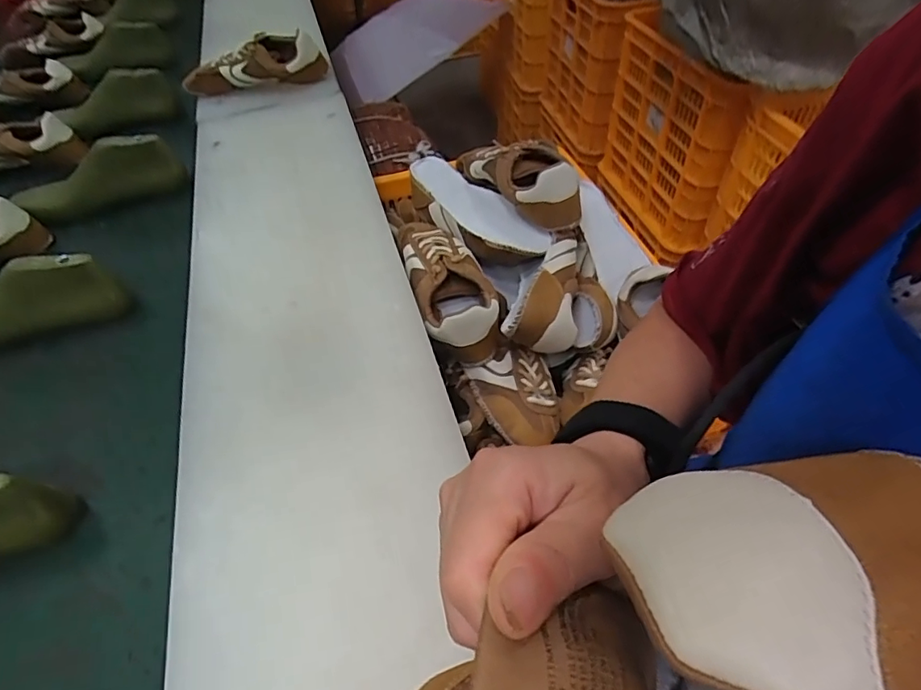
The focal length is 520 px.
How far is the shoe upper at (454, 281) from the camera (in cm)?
65.9
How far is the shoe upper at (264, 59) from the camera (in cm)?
86.3
